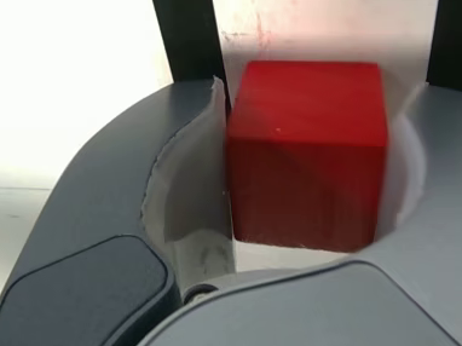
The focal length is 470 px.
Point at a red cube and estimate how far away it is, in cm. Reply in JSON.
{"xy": [307, 121], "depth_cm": 12.0}
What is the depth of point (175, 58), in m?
0.151
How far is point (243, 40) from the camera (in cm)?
14.3
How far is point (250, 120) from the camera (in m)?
0.124
